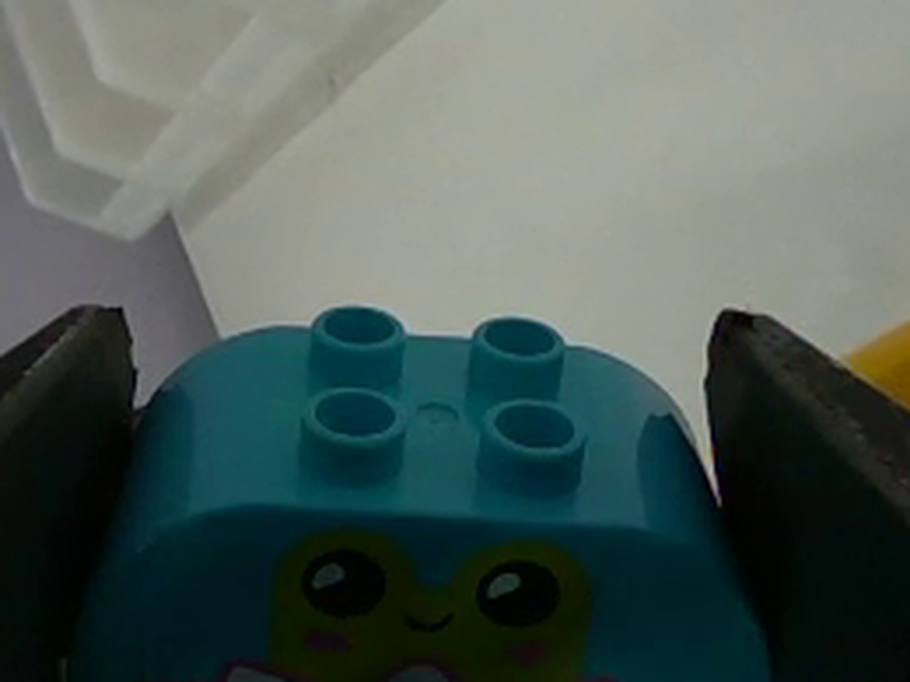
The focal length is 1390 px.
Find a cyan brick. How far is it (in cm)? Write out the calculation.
Location: (421, 627)
Opposite edges: (98, 563), (745, 596)
Size in the image = sqrt((745 - 98)^2 + (596 - 563)^2) = 648 px
Actual size ≈ 5.4 cm
Distance = focal length * actual size / size in the image = 1390 * 5.4 / 648 = 11.6 cm
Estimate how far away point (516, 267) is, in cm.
48.8
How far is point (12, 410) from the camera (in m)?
0.112
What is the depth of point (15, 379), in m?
0.121
